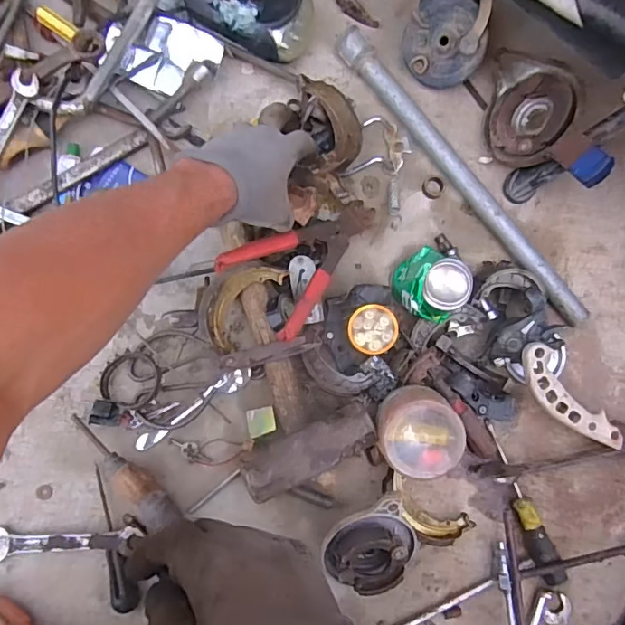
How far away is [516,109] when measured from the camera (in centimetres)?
61.2

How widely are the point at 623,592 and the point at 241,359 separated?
52.4 centimetres

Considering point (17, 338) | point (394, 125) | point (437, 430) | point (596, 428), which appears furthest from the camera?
point (394, 125)

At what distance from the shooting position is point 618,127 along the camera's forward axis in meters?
0.538

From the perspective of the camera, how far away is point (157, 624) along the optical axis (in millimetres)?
284

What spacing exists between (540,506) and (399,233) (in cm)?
36.3

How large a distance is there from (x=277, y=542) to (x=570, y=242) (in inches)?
21.02

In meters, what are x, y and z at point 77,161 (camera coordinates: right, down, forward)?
(-0.260, -0.168, 0.588)

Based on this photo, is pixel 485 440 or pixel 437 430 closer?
pixel 437 430

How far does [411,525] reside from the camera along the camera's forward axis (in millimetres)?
533

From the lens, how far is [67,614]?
0.513 m

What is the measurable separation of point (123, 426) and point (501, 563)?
44.0 centimetres

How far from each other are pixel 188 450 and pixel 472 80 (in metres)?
0.568

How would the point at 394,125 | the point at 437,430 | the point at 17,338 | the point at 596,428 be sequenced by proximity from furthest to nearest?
the point at 394,125 > the point at 596,428 > the point at 437,430 > the point at 17,338

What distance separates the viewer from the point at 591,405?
1.977 ft

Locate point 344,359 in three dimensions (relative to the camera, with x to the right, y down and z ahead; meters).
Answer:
(0.037, 0.054, 0.571)

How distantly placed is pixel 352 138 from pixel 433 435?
1.119 ft

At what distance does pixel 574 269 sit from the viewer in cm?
62.8

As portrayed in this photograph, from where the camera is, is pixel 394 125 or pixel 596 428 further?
pixel 394 125

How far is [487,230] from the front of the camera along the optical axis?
2.037ft

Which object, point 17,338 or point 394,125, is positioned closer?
point 17,338

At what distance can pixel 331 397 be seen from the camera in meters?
0.561

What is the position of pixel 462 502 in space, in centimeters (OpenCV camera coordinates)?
(17.4, 21.9, 56.9)
